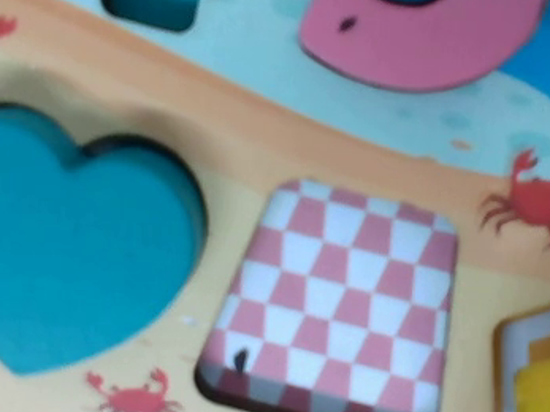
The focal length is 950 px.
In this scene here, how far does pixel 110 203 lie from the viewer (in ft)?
0.415

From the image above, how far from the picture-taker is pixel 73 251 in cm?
12.9

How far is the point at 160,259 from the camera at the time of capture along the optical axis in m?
0.127

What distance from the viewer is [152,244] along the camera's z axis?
12.7cm

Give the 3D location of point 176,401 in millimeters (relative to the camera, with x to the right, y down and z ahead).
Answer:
(-15, 29, 142)

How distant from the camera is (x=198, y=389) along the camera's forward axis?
14.1 centimetres

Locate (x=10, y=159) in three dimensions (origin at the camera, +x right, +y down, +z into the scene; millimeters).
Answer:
(-35, -6, 127)

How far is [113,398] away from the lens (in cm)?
14.4

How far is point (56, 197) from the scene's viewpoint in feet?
0.418

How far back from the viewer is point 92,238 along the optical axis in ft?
0.421

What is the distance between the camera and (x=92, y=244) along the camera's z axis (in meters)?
0.128
